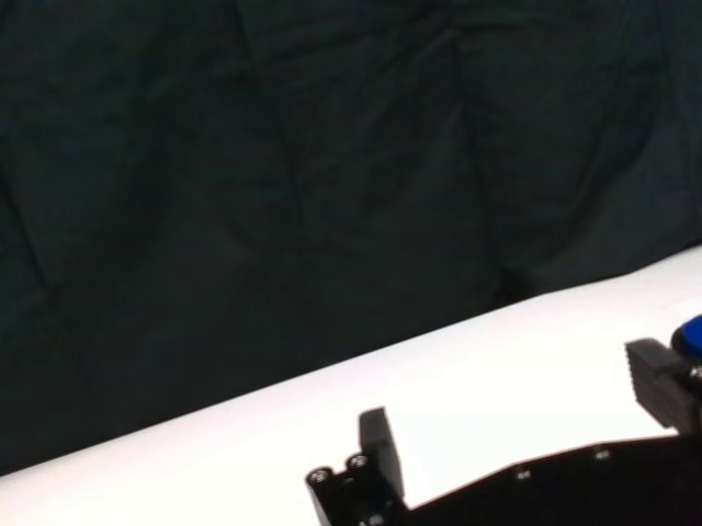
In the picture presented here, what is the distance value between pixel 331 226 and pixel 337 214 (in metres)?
0.011

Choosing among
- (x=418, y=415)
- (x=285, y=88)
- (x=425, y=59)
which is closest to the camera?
(x=418, y=415)

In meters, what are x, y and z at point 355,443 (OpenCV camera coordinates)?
(-0.002, 0.114, 0.449)

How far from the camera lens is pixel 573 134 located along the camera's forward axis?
58.0 centimetres

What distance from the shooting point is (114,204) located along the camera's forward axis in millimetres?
505

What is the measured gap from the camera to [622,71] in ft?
1.873

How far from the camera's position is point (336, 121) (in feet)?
1.741

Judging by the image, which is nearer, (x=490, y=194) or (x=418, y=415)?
(x=418, y=415)

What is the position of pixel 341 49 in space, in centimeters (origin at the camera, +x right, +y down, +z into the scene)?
(-1.3, -17.7, 51.8)

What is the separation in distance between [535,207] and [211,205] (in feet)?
0.949

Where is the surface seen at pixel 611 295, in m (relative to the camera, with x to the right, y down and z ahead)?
(0.219, 0.017, 0.576)

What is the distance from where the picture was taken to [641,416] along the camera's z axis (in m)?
0.386

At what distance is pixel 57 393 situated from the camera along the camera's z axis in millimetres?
529

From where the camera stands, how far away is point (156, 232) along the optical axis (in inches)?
20.49

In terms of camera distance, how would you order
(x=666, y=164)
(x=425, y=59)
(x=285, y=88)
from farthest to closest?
(x=666, y=164), (x=425, y=59), (x=285, y=88)

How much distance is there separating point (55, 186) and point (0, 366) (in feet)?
0.480

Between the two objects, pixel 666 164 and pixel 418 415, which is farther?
pixel 666 164

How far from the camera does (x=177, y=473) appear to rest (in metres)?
0.479

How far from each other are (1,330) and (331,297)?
25.8 centimetres

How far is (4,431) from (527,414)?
1.317 ft

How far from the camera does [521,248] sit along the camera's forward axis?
2.029 ft

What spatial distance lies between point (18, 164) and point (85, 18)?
0.115m

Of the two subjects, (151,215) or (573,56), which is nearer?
(151,215)
